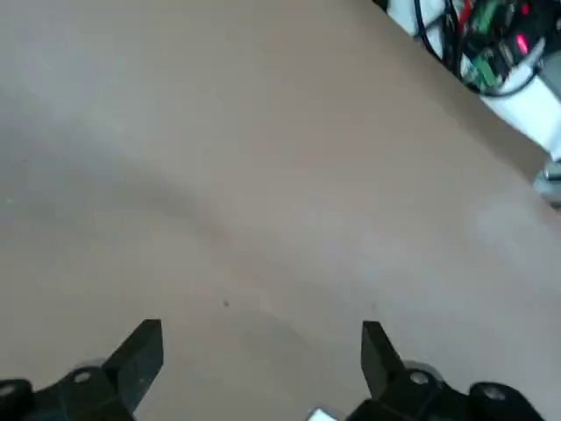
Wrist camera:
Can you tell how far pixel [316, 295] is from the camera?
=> About 31.6 centimetres
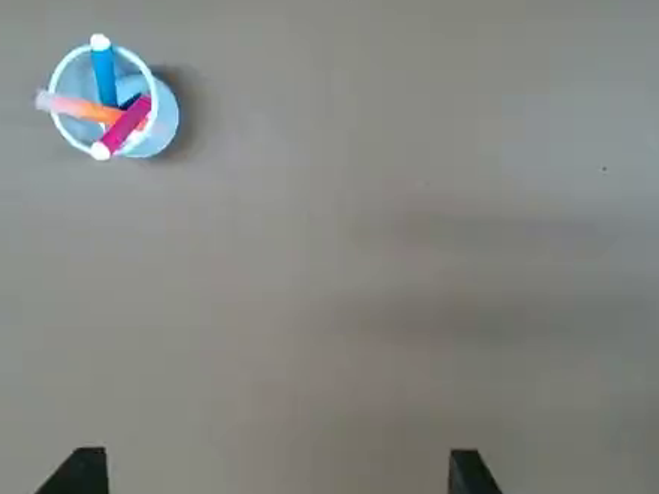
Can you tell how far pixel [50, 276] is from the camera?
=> About 58.5 centimetres
